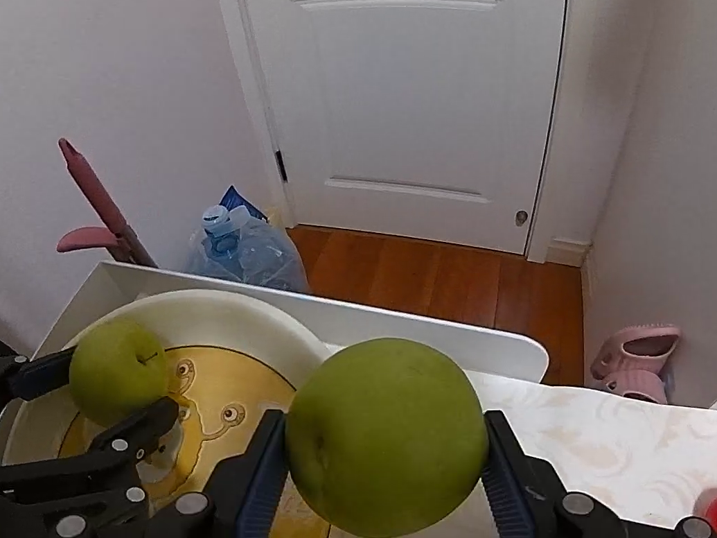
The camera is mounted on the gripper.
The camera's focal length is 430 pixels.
> Do you know how wide the big yellowish apple located at <385, 427> is (millimeters)? Reply in plain English.
About 51mm.
> Find the depth of the big yellowish apple located at <385, 427>. In millimeters, please. Reply in plain English.
Close to 93mm.
